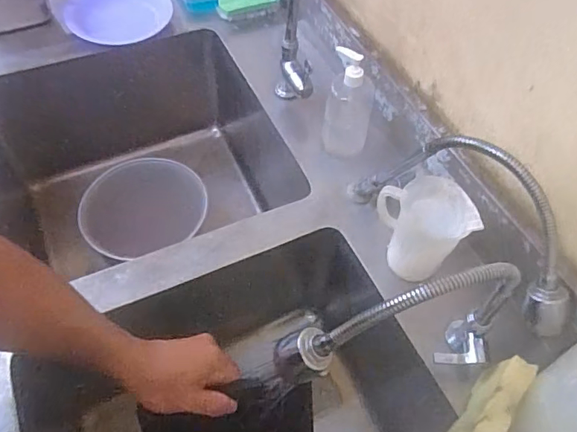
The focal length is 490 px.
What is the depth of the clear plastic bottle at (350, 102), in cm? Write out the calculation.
Edges: (357, 52), (339, 156)
Real size ≈ 16.1 cm
Size in the image = √((357 − 339)² + (156 − 52)²) = 106 px
Depth = focal length × real size / size in the image = 490 × 16.1 / 106 = 74.4 cm
